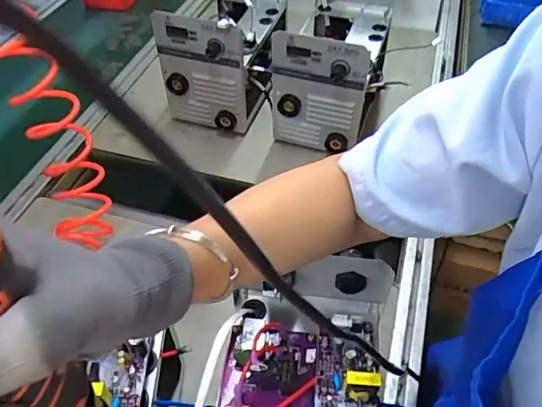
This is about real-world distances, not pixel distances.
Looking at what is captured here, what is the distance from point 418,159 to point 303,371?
0.786 feet

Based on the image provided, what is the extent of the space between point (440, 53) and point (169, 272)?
976 millimetres

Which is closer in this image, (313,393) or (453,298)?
(313,393)

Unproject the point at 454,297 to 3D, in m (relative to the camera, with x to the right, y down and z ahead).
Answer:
(0.522, 0.266, 1.352)

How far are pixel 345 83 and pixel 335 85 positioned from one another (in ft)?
0.068

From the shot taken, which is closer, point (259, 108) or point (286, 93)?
point (286, 93)

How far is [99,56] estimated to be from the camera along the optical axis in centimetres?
106.5

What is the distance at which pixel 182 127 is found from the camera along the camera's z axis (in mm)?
888

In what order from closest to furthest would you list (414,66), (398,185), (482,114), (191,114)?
(482,114), (398,185), (191,114), (414,66)

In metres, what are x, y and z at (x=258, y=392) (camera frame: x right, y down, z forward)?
(-0.012, 0.171, 0.432)

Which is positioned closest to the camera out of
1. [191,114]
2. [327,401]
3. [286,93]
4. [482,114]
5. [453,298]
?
[482,114]

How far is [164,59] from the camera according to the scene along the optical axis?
0.816m

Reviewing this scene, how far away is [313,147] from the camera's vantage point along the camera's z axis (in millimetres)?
836

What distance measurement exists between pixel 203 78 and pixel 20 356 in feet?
2.326

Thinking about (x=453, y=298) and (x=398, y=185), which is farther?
(x=453, y=298)

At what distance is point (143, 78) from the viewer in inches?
39.08

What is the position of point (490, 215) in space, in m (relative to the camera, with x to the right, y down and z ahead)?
(0.142, 0.008, 0.308)

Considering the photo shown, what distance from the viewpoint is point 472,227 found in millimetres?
317

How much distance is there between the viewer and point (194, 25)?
29.11 inches

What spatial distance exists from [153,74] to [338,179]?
76.0cm

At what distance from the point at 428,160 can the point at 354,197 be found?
0.064 metres

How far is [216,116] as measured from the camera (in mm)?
858

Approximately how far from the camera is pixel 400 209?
0.326m
